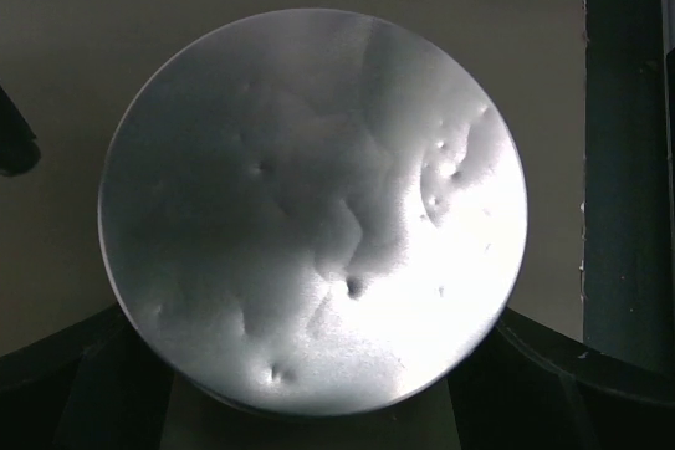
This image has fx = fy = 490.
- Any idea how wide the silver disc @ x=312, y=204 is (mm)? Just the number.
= 80
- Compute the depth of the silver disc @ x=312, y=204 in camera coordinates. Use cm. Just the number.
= 9.1
